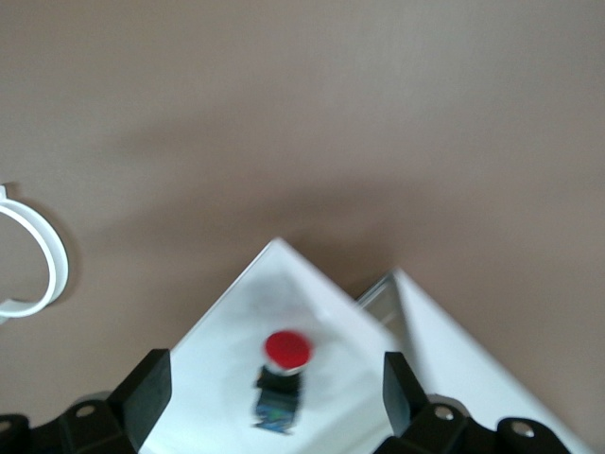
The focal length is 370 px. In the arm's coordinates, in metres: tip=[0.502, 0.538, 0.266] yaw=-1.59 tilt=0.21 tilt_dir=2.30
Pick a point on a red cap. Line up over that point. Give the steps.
Red cap: pixel (288, 349)
Where the gripper would land: (312, 267)
Error right in the image ≈ -0.019 m
Error up in the image ≈ -0.068 m
Image right, in the arm's axes = (cos(yaw), sin(yaw)) = (cos(-1.59), sin(-1.59)) = (-0.019, -1.000)
Image up, in the arm's axes = (-sin(yaw), cos(yaw)) = (1.000, -0.019)
Move = error right × image right + error up × image up = -0.019 × (-0.019, -1.000) + (-0.068) × (1.000, -0.019) = (-0.068, 0.020) m
Target = tip + move = (0.502, 0.538) + (-0.068, 0.020) = (0.434, 0.558) m
Length of the move = √((-0.068)² + 0.020²) = 0.071 m
Lined up to begin with (within 0.02 m)? 0.071 ≥ 0.02, so no
